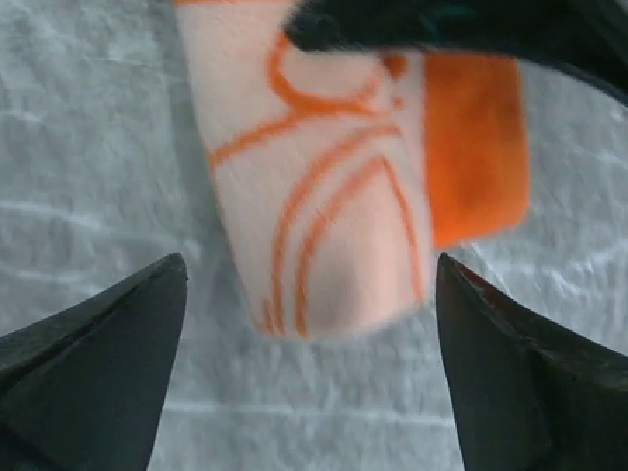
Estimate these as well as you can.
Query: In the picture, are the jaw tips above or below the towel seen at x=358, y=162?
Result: below
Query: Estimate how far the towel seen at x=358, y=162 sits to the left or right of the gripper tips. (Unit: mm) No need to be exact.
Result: 16 mm right
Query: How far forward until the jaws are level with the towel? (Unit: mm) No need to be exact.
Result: 55 mm
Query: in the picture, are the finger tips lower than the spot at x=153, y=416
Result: no
